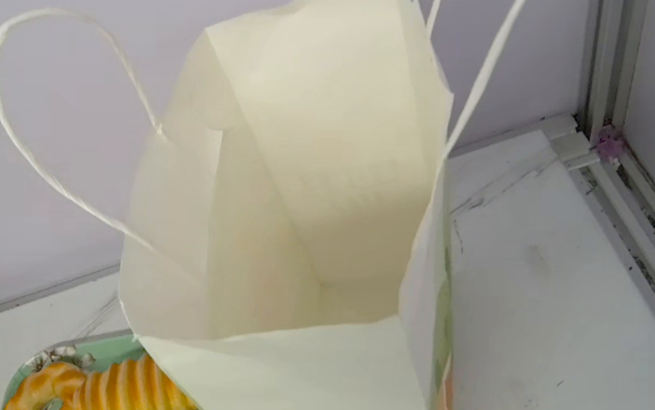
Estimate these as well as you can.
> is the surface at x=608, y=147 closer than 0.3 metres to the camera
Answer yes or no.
no
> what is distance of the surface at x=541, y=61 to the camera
about 0.584 metres
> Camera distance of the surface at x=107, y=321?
about 0.571 metres
